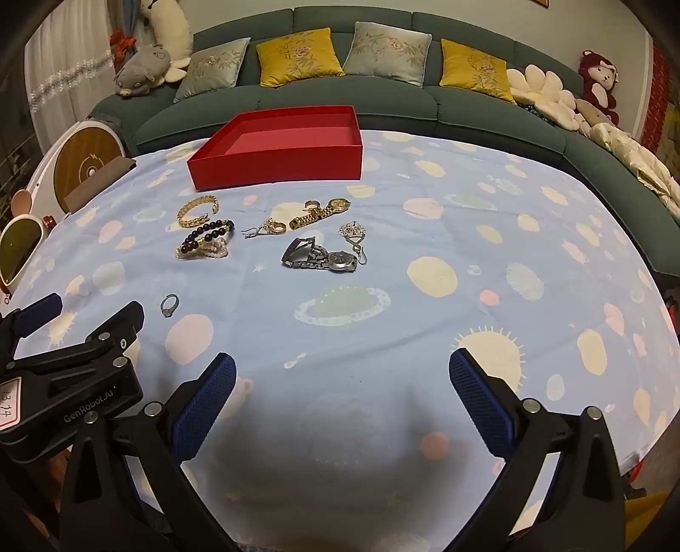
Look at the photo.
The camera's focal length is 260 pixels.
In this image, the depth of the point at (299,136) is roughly 44 cm.
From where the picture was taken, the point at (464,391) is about 9 cm away.
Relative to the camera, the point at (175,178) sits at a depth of 34 cm.
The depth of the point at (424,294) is 21 cm.
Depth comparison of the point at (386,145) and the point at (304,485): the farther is the point at (386,145).
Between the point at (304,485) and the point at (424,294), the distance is 17 cm.
